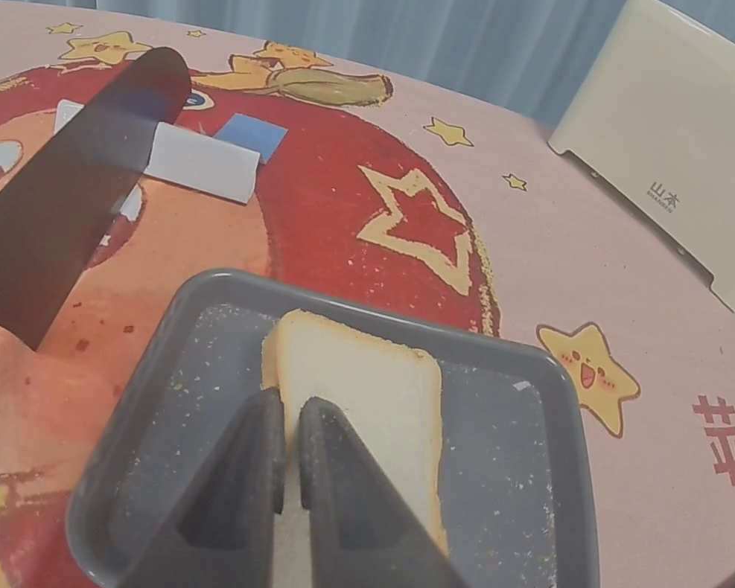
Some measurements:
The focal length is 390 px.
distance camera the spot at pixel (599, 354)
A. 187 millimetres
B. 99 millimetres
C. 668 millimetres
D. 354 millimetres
A
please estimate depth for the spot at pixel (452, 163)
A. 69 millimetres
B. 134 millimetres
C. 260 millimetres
C
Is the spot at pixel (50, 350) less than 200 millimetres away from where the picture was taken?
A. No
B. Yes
B
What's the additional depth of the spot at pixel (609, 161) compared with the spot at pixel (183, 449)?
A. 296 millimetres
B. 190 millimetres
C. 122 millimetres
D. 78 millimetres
B
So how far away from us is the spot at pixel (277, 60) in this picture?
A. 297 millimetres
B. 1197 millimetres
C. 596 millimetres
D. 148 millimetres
A
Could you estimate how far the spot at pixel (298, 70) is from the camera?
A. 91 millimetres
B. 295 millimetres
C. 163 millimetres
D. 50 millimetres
B
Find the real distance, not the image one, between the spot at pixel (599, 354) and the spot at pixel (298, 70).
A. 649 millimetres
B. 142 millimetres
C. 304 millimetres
C
